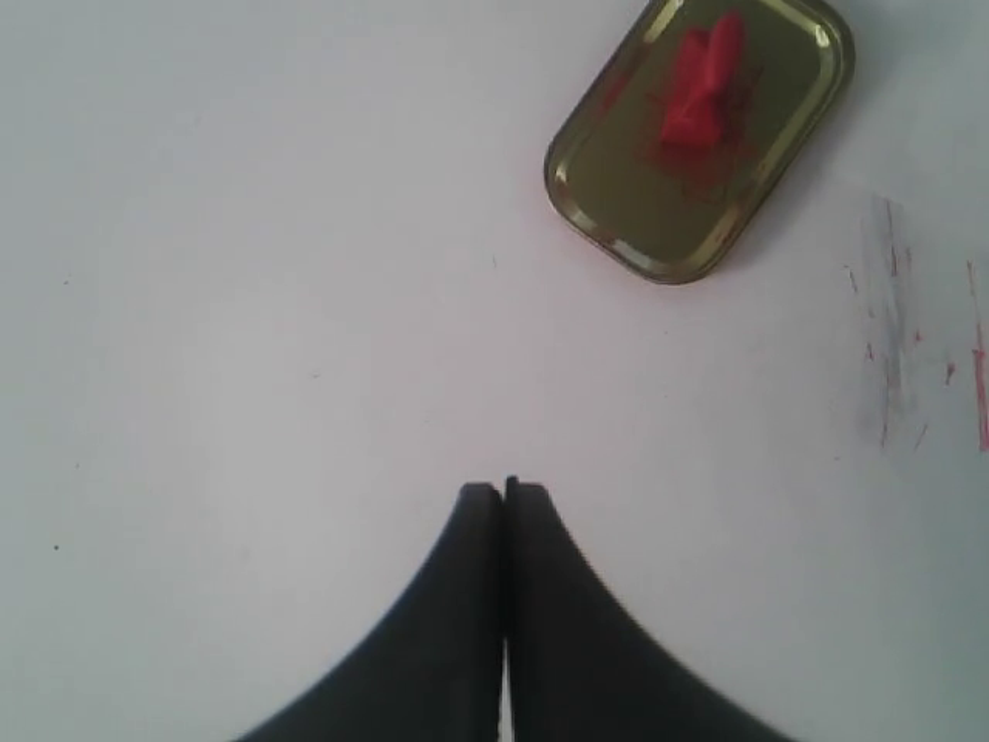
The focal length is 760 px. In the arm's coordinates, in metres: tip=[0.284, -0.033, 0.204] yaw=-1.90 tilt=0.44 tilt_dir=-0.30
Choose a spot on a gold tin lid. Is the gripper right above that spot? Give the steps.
Gold tin lid: at (665, 207)
Going straight down, the gripper lands at: (503, 452)
Error right in the image ~ 0.066 m
Error up in the image ~ 0.100 m
Image right, in the arm's axes = (cos(yaw), sin(yaw)) = (cos(-1.90), sin(-1.90)) = (-0.323, -0.946)
Image up, in the arm's axes = (-sin(yaw), cos(yaw)) = (0.946, -0.323)
Move = error right * image right + error up * image up = 0.066 * (-0.323, -0.946) + 0.100 * (0.946, -0.323) = (0.073, -0.095) m
New position = tip + move = (0.284, -0.033) + (0.073, -0.095) = (0.357, -0.128) m
Length of the move = sqrt(0.073**2 + (-0.095)**2) = 0.120 m
Lined up (within 0.02 m)? 0.120 >= 0.02, so no
